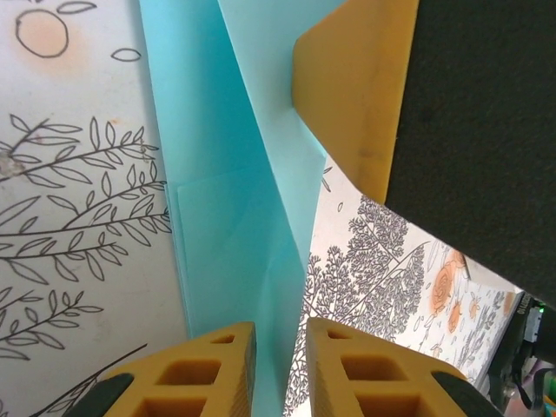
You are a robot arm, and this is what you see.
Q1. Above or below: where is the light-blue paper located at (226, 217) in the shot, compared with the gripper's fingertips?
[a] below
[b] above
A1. [b] above

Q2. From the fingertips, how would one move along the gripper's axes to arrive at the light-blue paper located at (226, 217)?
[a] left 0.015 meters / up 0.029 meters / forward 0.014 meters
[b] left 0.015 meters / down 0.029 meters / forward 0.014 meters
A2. [a] left 0.015 meters / up 0.029 meters / forward 0.014 meters

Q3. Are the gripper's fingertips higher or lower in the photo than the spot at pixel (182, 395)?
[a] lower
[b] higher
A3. [b] higher

